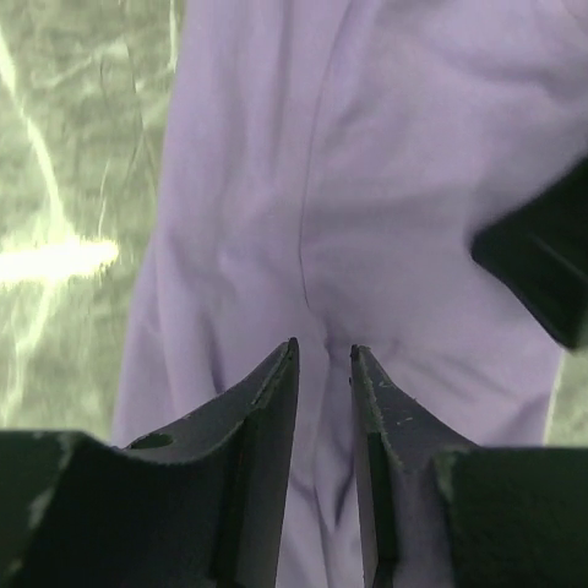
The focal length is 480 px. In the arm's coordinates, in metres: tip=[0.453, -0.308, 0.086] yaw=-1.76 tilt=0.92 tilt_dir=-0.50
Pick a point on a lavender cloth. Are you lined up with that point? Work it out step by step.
Lavender cloth: at (348, 135)
Where the gripper would land if lowered straight down: (278, 335)
Gap right in the image: about 0.028 m
Gap up in the image: about 0.087 m
Image right, in the arm's axes = (cos(yaw), sin(yaw)) = (cos(-1.76), sin(-1.76)) = (-0.188, -0.982)
Image up, in the arm's axes = (-sin(yaw), cos(yaw)) = (0.982, -0.188)
Move = gap right * image right + gap up * image up = 0.028 * (-0.188, -0.982) + 0.087 * (0.982, -0.188) = (0.080, -0.044) m
New position = tip + move = (0.453, -0.308) + (0.080, -0.044) = (0.533, -0.352) m
Length of the move = sqrt(0.080^2 + (-0.044)^2) = 0.091 m
Lined up (within 0.02 m)? 0.091 >= 0.02, so no
